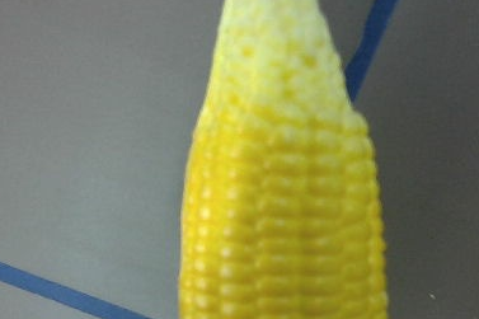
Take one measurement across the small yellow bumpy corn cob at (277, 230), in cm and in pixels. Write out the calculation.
Physical span ≈ 4.6 cm
Endpoints: (182, 230), (381, 230)
Span in the image = 381 - 182 = 199 px
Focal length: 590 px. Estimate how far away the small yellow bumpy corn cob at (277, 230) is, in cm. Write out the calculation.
Depth = focal length · physical span / span in the image = 590 · 4.6 / 199 = 13.6 cm
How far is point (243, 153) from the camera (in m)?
0.129
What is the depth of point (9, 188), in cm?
30.4
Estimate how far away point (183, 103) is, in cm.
29.2
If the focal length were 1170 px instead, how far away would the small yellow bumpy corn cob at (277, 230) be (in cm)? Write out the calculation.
Depth = focal length · physical span / span in the image = 1170 · 4.6 / 199 = 27.0 cm
